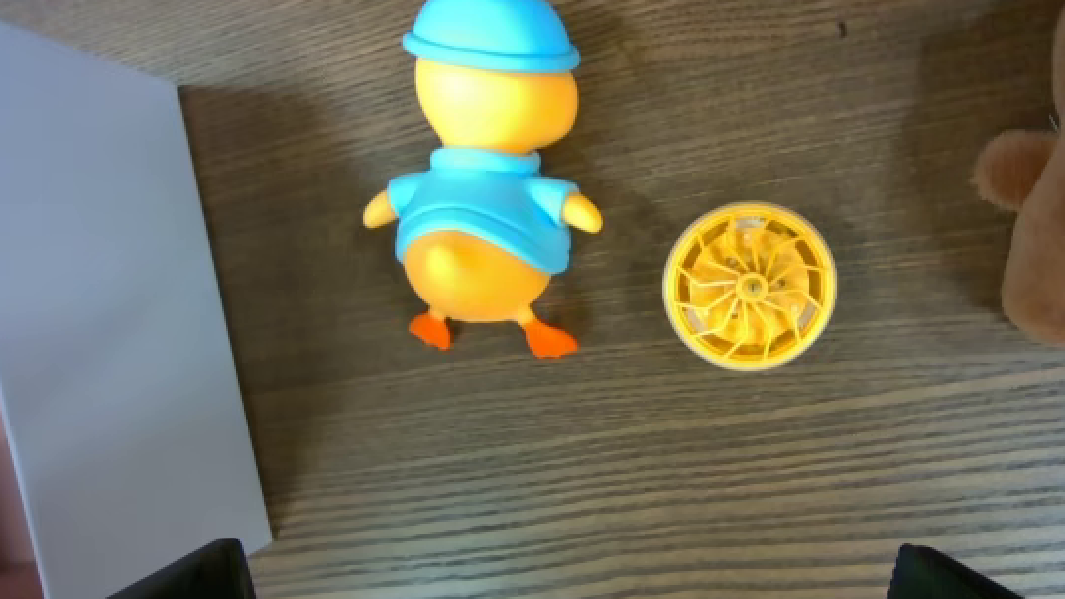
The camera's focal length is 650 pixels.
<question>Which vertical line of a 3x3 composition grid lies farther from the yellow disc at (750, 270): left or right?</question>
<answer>Left.</answer>
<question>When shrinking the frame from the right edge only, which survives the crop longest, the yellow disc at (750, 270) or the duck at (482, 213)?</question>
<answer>The duck.</answer>
